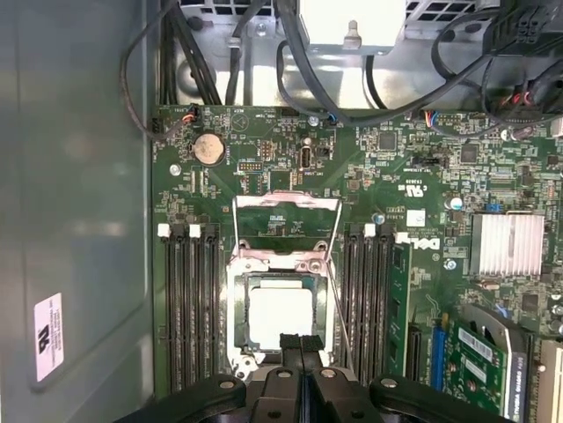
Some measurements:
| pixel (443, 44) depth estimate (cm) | 25.4 |
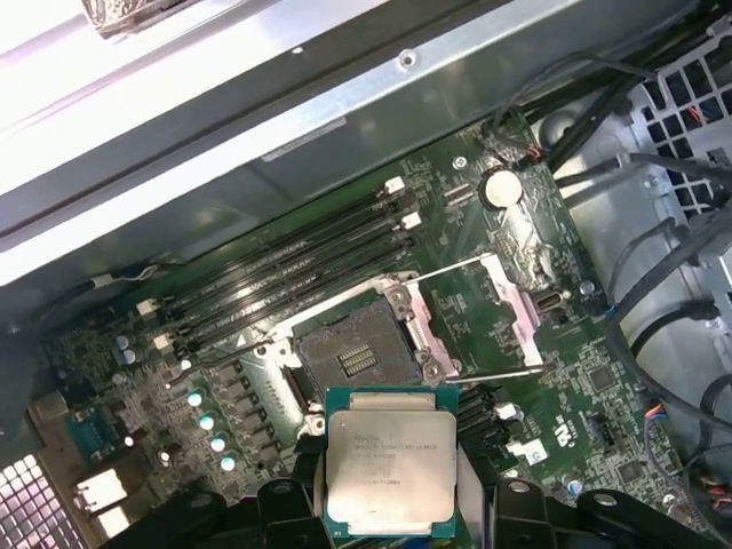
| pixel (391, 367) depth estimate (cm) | 25.8 |
